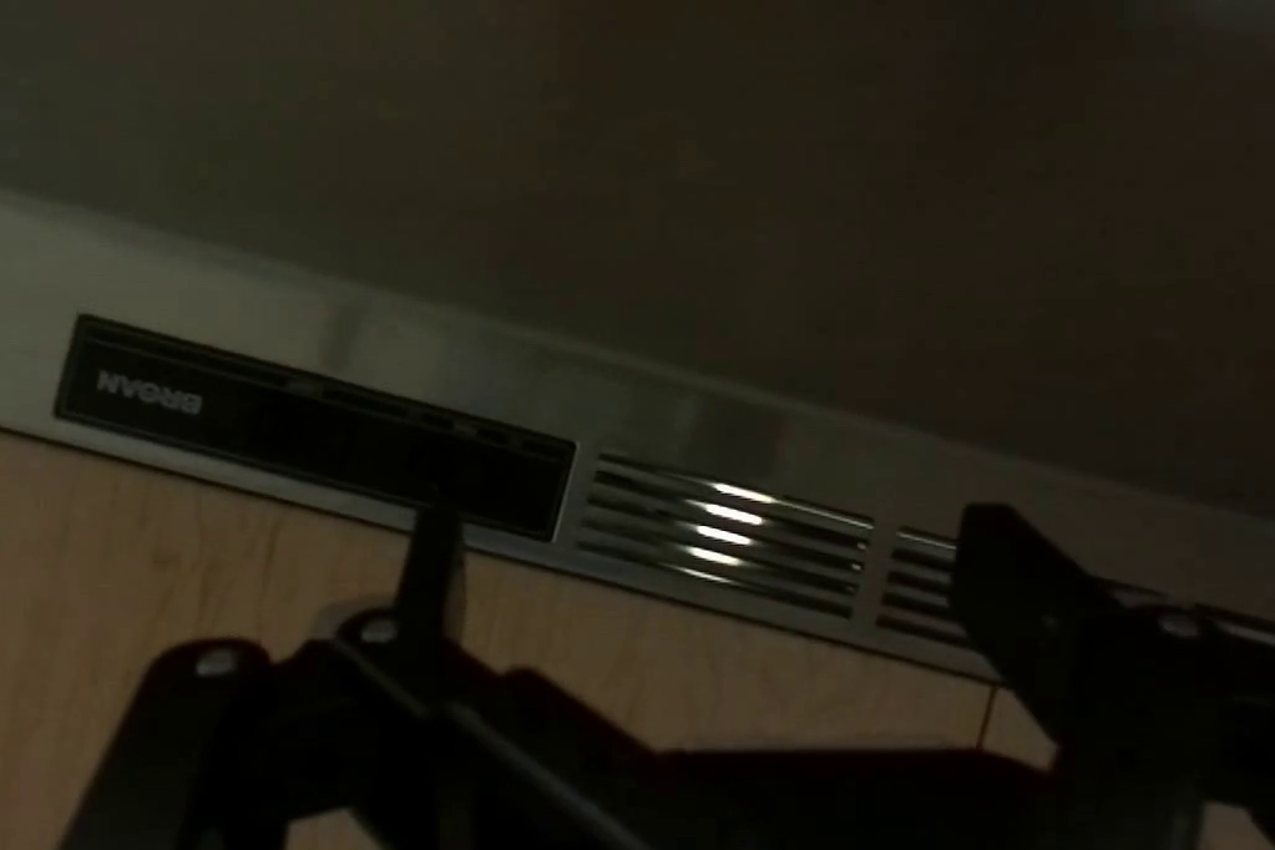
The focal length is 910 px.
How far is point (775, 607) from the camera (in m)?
0.262
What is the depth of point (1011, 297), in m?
0.192
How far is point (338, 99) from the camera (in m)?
0.184
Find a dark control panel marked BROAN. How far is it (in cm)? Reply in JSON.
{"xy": [313, 423], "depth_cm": 25.8}
